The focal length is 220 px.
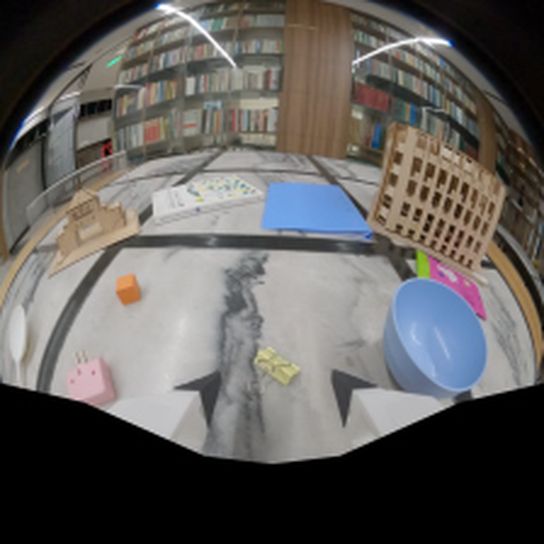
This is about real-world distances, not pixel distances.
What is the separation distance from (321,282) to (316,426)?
19.9 centimetres

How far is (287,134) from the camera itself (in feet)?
5.56

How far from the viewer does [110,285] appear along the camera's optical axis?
0.27 metres

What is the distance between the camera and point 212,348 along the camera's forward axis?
213 millimetres

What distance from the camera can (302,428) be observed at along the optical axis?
0.15 m

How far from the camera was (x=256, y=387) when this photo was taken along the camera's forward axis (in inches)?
7.20

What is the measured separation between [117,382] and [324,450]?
218 mm

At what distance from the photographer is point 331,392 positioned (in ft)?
0.59

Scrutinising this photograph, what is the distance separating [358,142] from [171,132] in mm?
1985

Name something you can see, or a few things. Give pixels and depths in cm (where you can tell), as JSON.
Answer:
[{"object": "small wooden model", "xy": [91, 222]}, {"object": "blue folder", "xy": [314, 207], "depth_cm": 49.8}, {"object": "wooden lattice model", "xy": [435, 195]}, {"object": "small yellow clip", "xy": [278, 365], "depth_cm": 18.8}, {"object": "marble", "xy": [236, 316], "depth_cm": 24.9}, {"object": "orange cube", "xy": [127, 287], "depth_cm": 23.5}]

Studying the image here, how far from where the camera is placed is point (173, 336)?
0.22 meters

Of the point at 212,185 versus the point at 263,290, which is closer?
the point at 263,290

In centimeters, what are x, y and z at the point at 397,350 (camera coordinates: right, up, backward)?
(10.5, -6.5, -14.8)

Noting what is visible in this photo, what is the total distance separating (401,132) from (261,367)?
1.844ft

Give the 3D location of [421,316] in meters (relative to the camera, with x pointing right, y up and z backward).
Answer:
(0.195, -0.057, -0.222)

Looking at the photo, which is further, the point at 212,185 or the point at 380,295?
the point at 212,185

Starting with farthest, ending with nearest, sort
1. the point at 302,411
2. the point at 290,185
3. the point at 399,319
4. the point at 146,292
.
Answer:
the point at 290,185 > the point at 146,292 > the point at 399,319 > the point at 302,411

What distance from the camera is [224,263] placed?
0.33m
